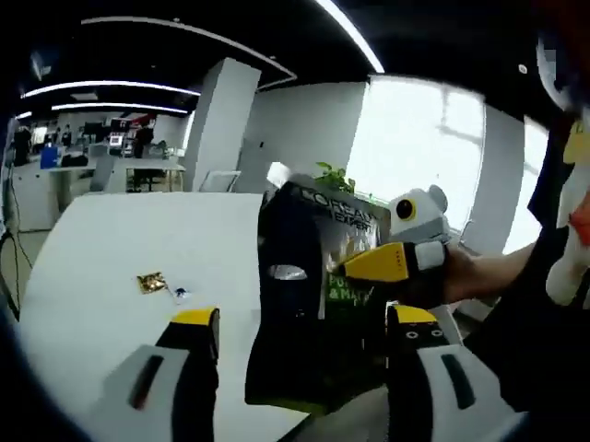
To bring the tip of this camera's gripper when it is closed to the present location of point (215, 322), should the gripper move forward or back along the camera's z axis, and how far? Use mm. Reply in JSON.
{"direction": "back", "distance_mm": 34}

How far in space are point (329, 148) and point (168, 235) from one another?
2600 millimetres

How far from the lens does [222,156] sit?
279.3 centimetres

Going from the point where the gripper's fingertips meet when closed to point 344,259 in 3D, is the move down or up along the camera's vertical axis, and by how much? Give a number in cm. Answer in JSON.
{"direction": "up", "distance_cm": 2.6}

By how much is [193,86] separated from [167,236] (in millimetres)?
4985

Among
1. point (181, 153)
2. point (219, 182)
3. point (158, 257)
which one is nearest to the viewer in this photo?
point (158, 257)

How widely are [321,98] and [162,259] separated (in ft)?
10.45

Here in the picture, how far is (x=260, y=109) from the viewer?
11.319 feet

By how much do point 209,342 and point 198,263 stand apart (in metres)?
0.44

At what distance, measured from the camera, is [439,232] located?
0.557 feet

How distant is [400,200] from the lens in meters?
0.20

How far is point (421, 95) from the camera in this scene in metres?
1.81

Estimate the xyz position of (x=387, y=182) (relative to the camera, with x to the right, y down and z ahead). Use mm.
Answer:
(1159, -492, 2322)

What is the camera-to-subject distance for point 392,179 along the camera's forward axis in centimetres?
228.1

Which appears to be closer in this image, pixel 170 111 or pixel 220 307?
pixel 220 307

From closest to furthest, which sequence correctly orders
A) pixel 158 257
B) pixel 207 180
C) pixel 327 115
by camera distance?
pixel 158 257, pixel 207 180, pixel 327 115

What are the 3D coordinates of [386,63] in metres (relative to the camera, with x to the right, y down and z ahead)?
(1.180, -2.102, 1.770)

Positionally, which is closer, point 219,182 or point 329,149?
point 219,182

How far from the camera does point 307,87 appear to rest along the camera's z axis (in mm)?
2823

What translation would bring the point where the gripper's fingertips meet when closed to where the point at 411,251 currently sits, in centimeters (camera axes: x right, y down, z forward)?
(9.0, -2.6, 0.8)

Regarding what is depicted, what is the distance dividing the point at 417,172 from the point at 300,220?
2.52 metres

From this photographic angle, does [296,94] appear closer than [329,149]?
No

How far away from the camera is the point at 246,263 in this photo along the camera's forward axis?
52.4 centimetres

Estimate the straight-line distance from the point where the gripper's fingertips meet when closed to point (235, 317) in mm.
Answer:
266

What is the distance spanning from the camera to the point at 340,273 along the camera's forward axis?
0.12 meters

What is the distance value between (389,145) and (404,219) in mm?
2516

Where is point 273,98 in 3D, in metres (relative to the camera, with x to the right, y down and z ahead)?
(-0.500, -2.407, 3.261)
